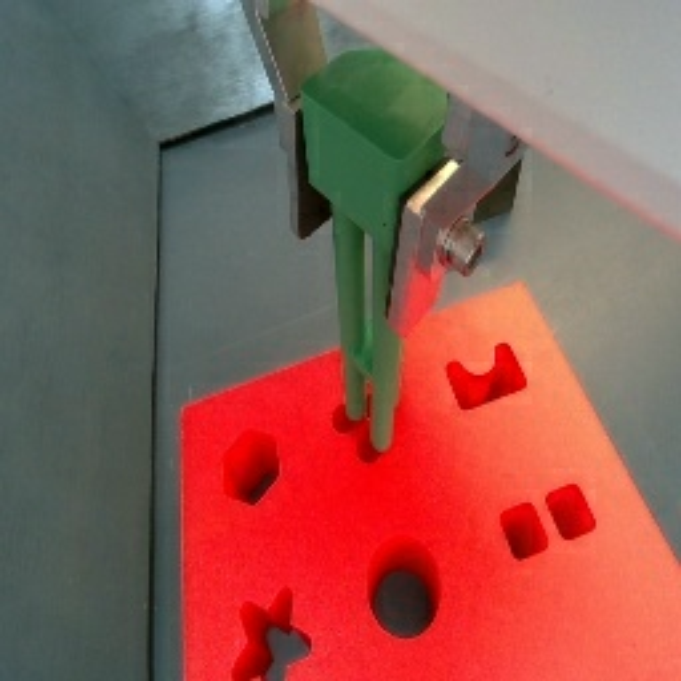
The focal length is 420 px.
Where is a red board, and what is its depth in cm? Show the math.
Pixel: (538, 551)
Edges: (184, 482), (631, 482)
Apparent span = 631 - 184 = 447 px
True span ≈ 23.7 cm
Distance = focal length × true span / apparent span = 420 × 23.7 / 447 = 22.3 cm
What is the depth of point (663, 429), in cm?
26.7
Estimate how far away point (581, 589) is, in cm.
18.8
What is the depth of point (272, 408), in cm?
25.4
